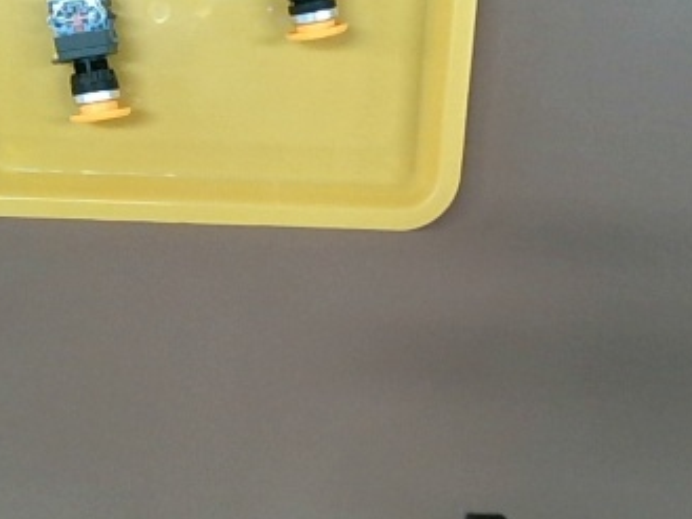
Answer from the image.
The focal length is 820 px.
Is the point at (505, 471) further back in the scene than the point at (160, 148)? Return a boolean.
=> True
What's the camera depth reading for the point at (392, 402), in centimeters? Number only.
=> 58.8
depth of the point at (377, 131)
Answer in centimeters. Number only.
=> 53.7
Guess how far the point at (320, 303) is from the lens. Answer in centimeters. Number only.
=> 56.4
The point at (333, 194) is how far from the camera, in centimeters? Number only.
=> 54.0
